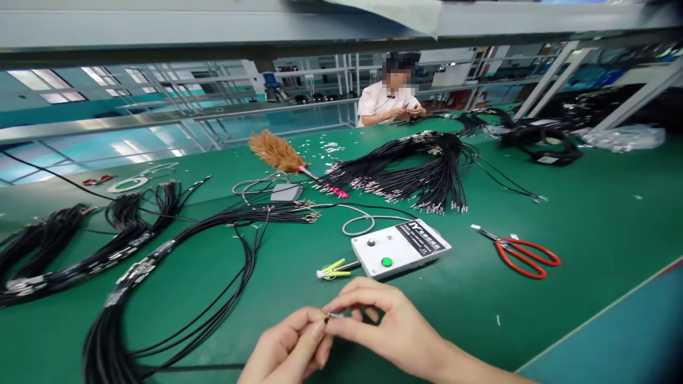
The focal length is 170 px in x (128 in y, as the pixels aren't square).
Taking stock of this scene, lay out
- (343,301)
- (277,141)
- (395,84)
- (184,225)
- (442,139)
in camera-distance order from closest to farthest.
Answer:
1. (343,301)
2. (184,225)
3. (442,139)
4. (277,141)
5. (395,84)

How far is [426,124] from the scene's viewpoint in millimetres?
1125

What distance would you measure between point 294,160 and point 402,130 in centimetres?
76.6

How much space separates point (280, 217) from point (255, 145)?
0.59 metres

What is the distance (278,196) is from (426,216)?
42.3 centimetres

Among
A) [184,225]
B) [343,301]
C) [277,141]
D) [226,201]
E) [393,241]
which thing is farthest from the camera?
[277,141]

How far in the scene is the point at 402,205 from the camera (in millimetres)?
460

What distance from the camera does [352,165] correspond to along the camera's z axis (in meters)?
0.61

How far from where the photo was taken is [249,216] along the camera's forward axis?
0.46 meters

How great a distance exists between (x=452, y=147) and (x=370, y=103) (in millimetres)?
811

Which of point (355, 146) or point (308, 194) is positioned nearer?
point (308, 194)

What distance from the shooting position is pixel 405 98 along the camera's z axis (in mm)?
1188

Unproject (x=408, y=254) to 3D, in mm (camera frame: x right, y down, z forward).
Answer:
(105, 142, 287)

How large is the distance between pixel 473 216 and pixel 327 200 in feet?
1.27

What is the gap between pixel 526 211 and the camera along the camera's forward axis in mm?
435

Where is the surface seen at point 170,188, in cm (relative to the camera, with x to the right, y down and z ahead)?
(-65.1, -1.7, 61.8)

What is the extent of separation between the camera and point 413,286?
0.30 m

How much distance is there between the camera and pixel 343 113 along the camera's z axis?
315.9 centimetres

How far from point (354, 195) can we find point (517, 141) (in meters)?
0.74

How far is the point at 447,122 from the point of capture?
1.11 m

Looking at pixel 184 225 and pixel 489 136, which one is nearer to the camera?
pixel 184 225

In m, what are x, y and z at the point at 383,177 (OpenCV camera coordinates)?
(0.122, -0.067, 0.561)
